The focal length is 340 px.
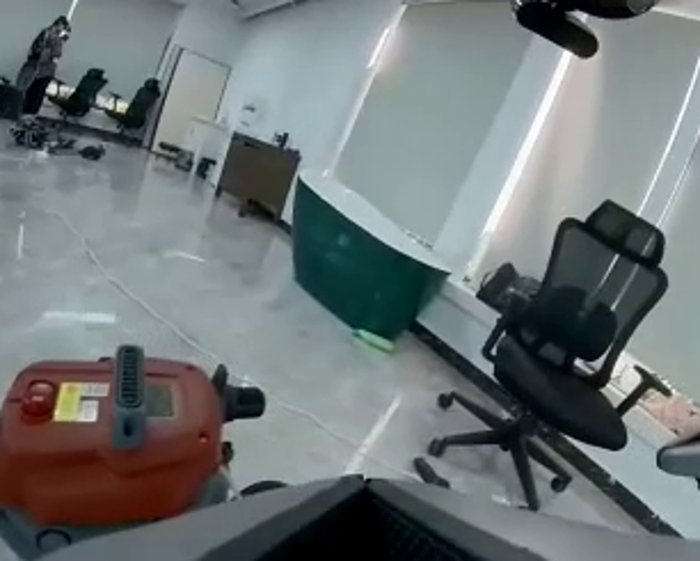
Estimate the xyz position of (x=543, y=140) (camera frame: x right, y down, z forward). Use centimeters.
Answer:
(122.7, -91.9, 197.6)

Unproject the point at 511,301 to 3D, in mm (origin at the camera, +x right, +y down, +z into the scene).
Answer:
(564, 66, 1132)

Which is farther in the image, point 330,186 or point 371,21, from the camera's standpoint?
point 371,21

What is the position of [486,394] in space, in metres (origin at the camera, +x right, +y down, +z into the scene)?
(0.784, 0.652, 1.823)

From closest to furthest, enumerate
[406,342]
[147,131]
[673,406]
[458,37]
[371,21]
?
[673,406]
[406,342]
[458,37]
[371,21]
[147,131]

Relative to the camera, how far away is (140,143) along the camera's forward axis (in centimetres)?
541.8

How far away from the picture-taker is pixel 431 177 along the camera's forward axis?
259.8 cm

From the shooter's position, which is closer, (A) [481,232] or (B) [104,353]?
(B) [104,353]

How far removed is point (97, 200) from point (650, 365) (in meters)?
3.62

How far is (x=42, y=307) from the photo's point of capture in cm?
98.2

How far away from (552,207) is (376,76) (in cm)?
215.2

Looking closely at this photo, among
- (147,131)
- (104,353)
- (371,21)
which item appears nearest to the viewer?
(104,353)

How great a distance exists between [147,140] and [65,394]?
653.1cm

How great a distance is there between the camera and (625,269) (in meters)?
1.21

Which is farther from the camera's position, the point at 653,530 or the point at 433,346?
the point at 433,346

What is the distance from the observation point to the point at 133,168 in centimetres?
365.0

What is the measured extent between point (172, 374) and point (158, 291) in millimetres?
1197

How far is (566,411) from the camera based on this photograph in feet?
2.90

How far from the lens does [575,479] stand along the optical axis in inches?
51.64

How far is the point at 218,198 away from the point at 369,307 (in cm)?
279.3

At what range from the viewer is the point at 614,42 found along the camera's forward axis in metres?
1.62

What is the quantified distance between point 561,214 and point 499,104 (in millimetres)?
943

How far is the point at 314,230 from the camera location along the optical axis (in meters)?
2.07
